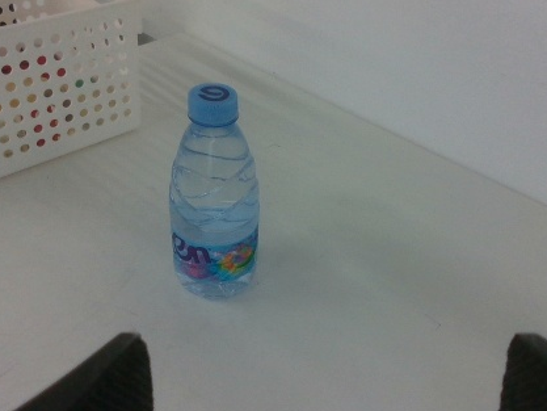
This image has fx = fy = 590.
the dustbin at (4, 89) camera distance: 0.512 meters
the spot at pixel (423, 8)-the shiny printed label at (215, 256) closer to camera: The shiny printed label at (215, 256)
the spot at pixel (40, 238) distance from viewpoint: 0.503 meters
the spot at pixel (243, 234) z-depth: 0.422 meters
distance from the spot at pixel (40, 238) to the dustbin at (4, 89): 0.129 meters
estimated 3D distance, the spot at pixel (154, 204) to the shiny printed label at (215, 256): 0.150 meters
